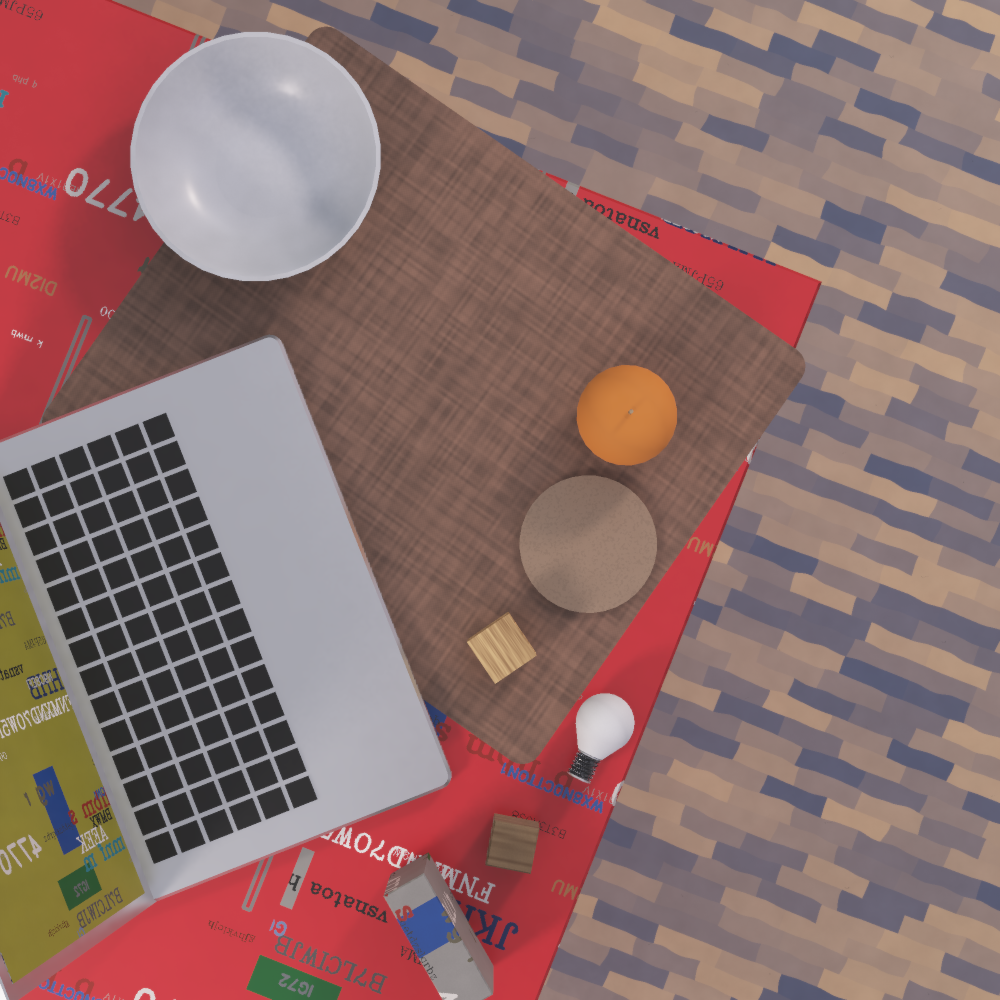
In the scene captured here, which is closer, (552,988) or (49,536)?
(49,536)

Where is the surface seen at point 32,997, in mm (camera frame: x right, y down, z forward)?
(-298, 318, 1142)

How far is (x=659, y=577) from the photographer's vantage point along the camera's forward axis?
1.146 m

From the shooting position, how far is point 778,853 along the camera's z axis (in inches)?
78.73

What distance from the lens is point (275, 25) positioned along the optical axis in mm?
2015

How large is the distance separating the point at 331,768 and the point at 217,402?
0.243 meters

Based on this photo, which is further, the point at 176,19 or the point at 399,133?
the point at 176,19

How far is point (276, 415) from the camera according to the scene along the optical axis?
1.136 m

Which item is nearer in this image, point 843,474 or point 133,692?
point 133,692

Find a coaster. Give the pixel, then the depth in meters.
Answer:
(588, 544), 1.142 meters

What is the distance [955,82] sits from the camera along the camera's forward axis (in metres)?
2.014

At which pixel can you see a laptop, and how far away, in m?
(184,654), 1.132 m

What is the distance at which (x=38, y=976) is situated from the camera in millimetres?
981

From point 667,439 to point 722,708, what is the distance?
947mm

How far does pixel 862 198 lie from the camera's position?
2012 millimetres

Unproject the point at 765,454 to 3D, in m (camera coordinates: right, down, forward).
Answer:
(0.298, -0.051, 2.007)

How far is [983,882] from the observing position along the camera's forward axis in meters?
1.999

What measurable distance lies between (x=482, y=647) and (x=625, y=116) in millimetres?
1052

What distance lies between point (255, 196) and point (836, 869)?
1.175 metres
